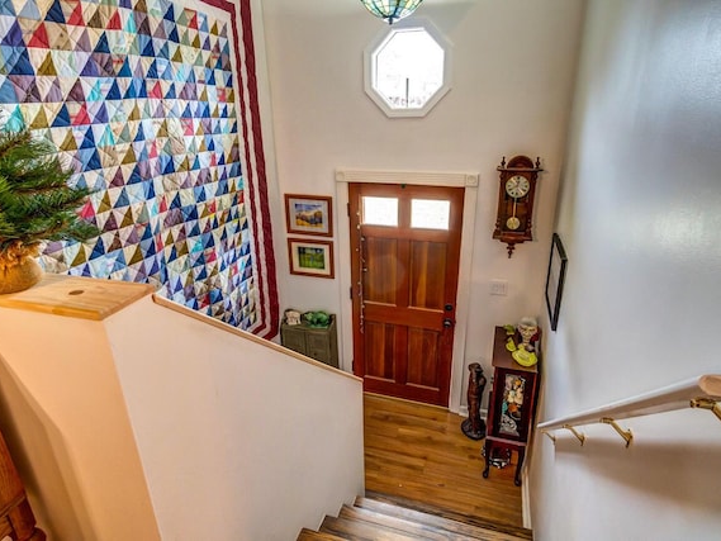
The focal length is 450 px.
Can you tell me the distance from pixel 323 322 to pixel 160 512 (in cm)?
314

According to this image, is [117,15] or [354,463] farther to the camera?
[354,463]

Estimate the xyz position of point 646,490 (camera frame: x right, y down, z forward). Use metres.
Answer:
(0.69, 0.53, 1.07)

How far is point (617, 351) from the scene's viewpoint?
1.47 meters

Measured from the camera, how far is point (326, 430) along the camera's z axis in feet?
7.70

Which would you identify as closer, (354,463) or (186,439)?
(186,439)

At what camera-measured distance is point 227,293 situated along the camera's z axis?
3490 mm

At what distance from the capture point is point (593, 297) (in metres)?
1.89

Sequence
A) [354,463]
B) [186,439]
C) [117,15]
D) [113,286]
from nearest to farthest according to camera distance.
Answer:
[113,286] < [186,439] < [117,15] < [354,463]

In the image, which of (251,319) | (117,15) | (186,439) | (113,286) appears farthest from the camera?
(251,319)

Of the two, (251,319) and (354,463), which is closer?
(354,463)

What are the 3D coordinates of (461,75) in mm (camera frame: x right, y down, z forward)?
(723, -1391, 3176)

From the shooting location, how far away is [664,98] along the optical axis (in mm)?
1235

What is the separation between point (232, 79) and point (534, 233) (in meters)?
2.53

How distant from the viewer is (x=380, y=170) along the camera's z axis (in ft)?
11.8

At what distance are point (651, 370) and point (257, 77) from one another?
11.0 ft

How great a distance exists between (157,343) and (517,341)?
299 cm

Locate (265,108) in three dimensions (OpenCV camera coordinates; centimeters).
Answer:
(-78, -133, 367)

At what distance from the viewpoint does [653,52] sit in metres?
1.37

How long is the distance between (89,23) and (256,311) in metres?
2.40

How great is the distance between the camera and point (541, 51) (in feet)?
9.73

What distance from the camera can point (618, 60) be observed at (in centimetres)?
182

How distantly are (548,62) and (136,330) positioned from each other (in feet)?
10.1
